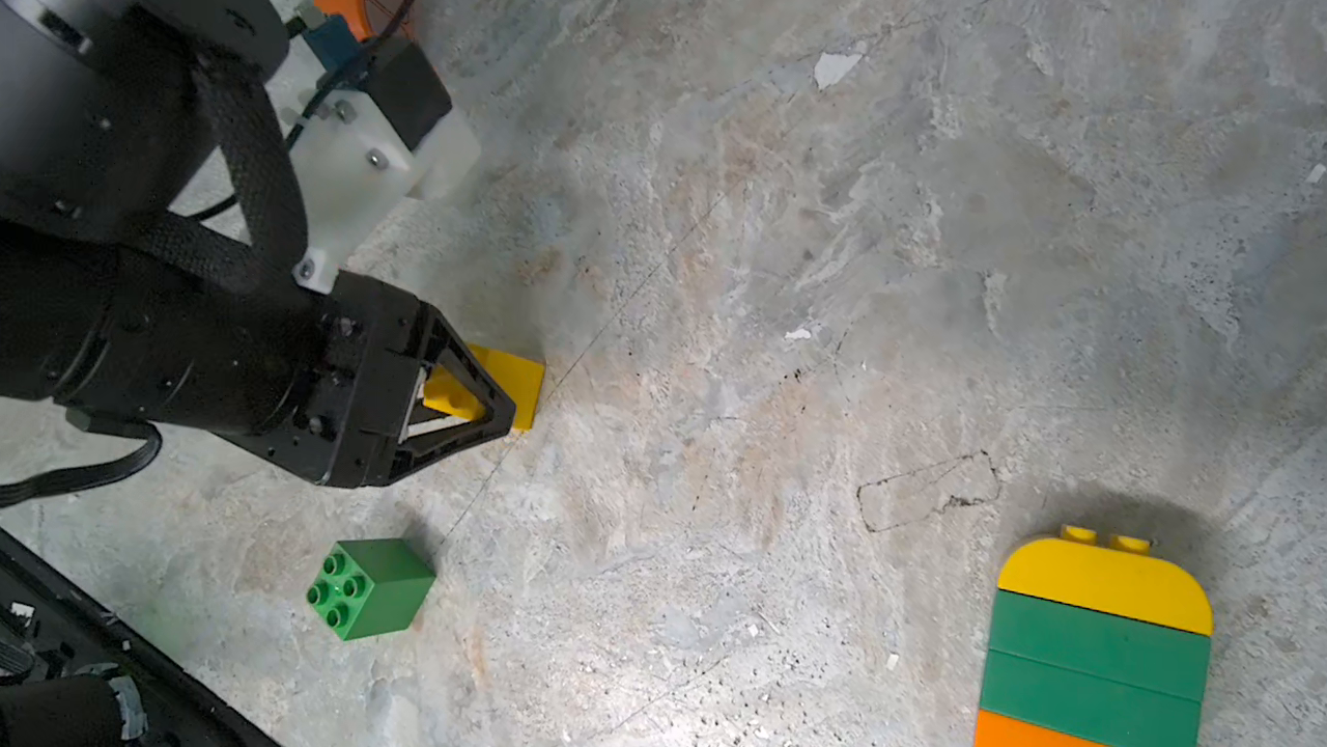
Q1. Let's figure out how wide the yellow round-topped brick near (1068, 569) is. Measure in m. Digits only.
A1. 0.025

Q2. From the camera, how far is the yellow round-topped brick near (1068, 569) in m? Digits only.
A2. 0.235

